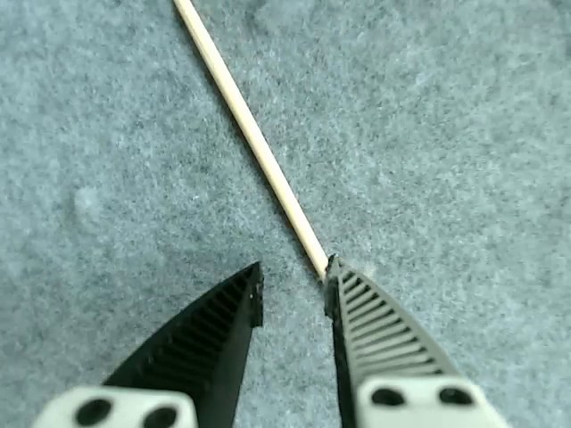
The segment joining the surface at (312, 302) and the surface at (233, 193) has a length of 0.052 metres.
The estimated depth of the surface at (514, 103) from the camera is 0.150 metres.
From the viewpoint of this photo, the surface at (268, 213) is 0.150 metres away.
